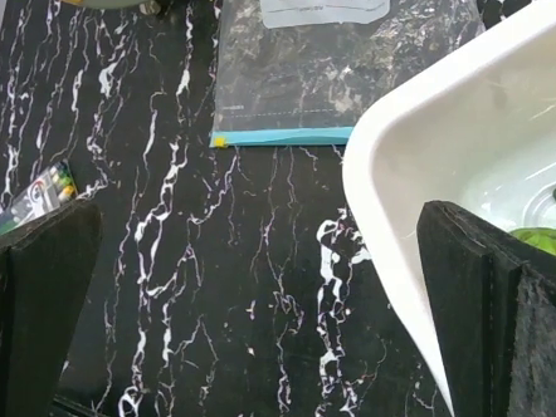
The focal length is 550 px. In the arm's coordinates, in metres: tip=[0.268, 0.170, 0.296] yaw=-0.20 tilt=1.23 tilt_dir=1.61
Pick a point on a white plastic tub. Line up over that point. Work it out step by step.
White plastic tub: at (500, 127)
Spot straight below the gripper: (492, 264)
Gap right in the picture ≈ 0.028 m
Gap up in the picture ≈ 0.076 m
Picture right, in the arm's axes = (cos(yaw), sin(yaw)) = (cos(-0.20), sin(-0.20)) = (0.980, -0.199)
Picture up, in the arm's axes = (-sin(yaw), cos(yaw)) = (0.199, 0.980)
Move = gap right × picture right + gap up × picture up = 0.028 × (0.980, -0.199) + 0.076 × (0.199, 0.980) = (0.043, 0.069) m
New position = tip + move = (0.268, 0.170) + (0.043, 0.069) = (0.311, 0.239) m
Distance to move = √(0.043² + 0.069²) = 0.081 m
Lined up to begin with (within 0.02 m)? 0.081 ≥ 0.02, so no
